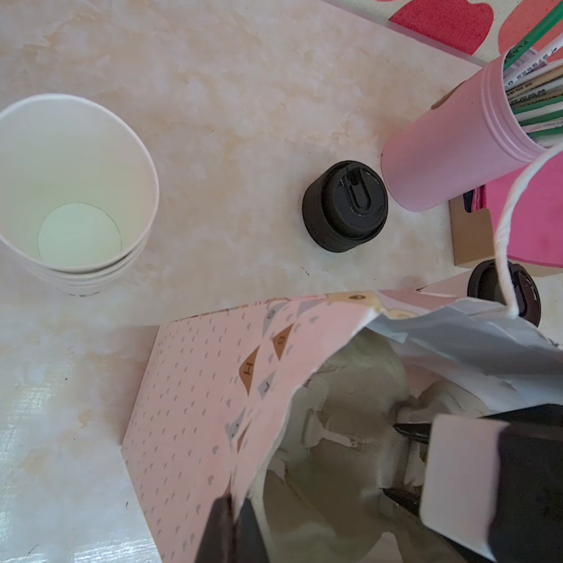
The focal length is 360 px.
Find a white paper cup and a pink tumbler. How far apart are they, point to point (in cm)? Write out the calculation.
White paper cup: pixel (64, 172), depth ≈ 24.1 cm
Pink tumbler: pixel (466, 143), depth ≈ 38.1 cm
Difference in the image plane ≈ 36.8 cm
Depth difference = 38.1 − 24.1 = 14.0 cm
Total distance = √(difference in the image plane² + depth difference²) = √(36.8² + 14.0²) = 39.4 cm
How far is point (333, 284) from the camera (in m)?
0.430
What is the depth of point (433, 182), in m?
0.435
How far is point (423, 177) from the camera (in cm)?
44.0
